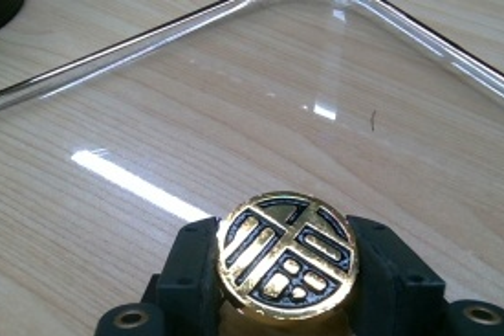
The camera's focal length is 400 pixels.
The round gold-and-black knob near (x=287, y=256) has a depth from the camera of 9 centimeters.
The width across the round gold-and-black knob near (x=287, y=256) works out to 3 centimeters.
